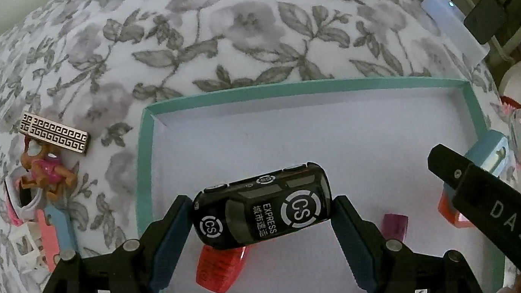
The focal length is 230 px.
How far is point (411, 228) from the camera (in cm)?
14.2
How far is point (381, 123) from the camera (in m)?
0.169
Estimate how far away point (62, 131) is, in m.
0.152
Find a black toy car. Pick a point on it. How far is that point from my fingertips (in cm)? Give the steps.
Where the fingertips would meet: pixel (259, 199), depth ≈ 13.1 cm
Black toy car: pixel (263, 206), depth ≈ 9.9 cm
Forward = object depth - fingertip depth = 9.9 - 13.1 = -3.2 cm
Right of the fingertips ≈ 0.2 cm
Down from the fingertips ≈ -0.5 cm
Distance = sqrt(forward^2 + right^2 + down^2) = sqrt((-3.2)^2 + 0.2^2 + (-0.5)^2) = 3.2 cm
